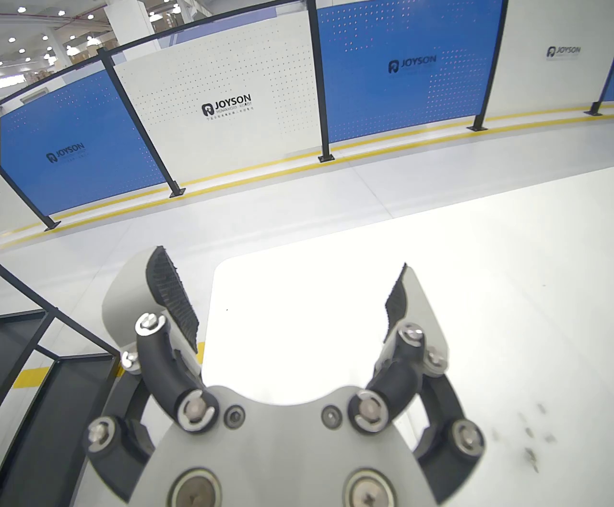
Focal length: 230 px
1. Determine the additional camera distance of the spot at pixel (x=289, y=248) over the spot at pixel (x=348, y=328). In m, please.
0.13 metres
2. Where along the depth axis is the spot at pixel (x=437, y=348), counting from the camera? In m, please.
0.09 metres
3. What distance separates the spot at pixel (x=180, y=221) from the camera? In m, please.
1.84 metres
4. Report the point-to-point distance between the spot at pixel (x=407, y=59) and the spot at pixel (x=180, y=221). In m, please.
2.15 metres
